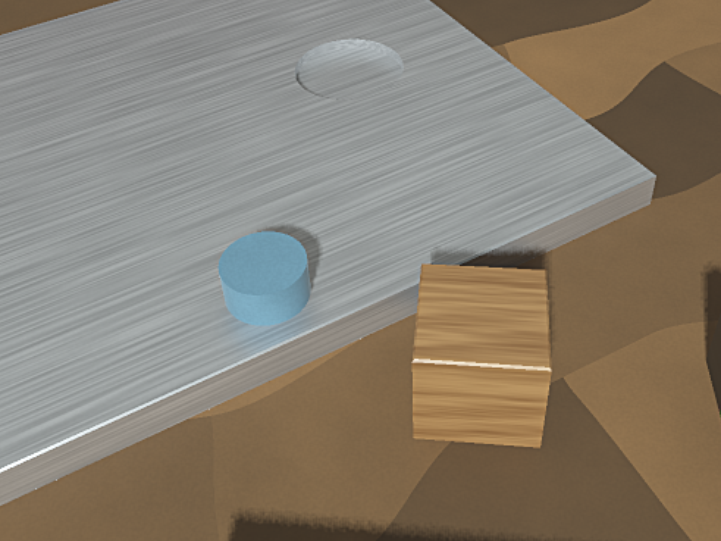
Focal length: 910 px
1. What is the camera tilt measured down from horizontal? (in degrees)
46
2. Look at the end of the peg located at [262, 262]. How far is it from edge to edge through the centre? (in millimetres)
23
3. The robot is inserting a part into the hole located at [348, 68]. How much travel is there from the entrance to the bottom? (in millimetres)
4
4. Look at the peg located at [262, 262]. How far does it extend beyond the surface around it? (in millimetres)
11
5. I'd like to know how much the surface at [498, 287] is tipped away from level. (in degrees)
0
